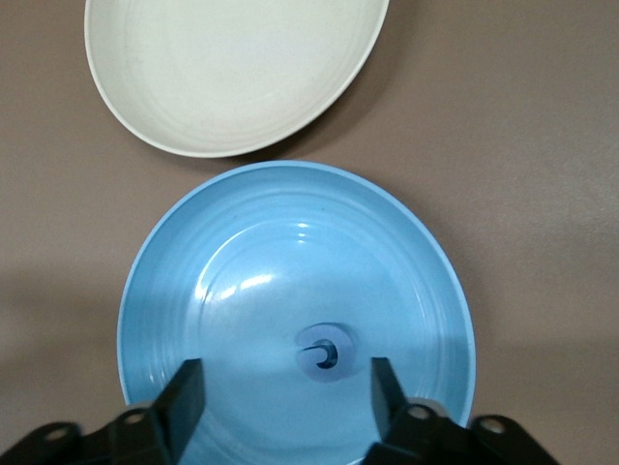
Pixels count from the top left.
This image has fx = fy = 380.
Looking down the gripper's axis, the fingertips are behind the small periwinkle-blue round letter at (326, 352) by 4.1 cm.
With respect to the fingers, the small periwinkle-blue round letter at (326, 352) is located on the right.
